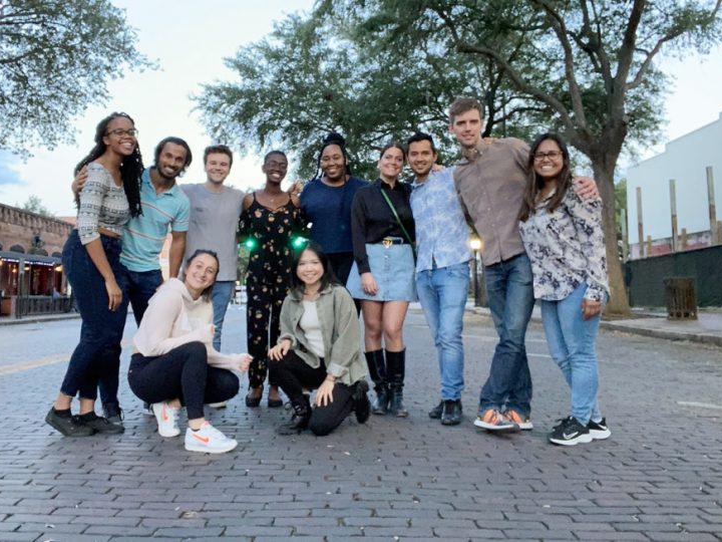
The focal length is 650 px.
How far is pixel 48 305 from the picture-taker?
29.3 metres

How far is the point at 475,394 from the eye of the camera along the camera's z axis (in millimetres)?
5905

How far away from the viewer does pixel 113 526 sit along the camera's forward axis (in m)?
2.50

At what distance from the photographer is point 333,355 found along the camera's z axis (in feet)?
14.4

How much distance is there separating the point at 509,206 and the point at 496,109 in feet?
67.8

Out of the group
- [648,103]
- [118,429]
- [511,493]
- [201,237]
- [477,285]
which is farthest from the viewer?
[477,285]

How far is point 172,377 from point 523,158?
276cm

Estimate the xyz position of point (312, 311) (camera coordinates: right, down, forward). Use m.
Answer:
(-0.35, 0.29, 4.55)

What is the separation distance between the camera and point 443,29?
62.3ft

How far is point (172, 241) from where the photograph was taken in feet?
15.7

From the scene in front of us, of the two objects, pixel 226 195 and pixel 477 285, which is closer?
pixel 226 195

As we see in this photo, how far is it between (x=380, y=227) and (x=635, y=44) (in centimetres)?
1724

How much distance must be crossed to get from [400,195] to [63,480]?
3.08m

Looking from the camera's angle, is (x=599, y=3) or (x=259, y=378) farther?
(x=599, y=3)

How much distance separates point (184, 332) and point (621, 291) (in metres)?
15.8

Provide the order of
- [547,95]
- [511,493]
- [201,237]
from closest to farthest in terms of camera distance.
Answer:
[511,493] → [201,237] → [547,95]

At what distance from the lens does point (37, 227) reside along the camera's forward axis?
1422 inches

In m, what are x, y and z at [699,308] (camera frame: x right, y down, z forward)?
(10.02, 1.12, 19.94)

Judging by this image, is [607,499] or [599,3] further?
[599,3]

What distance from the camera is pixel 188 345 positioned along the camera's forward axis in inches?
158

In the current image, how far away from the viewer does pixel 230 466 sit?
135 inches

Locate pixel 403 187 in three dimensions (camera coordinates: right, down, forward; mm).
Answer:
(329, -654, 5089)

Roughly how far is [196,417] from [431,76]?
1988 centimetres
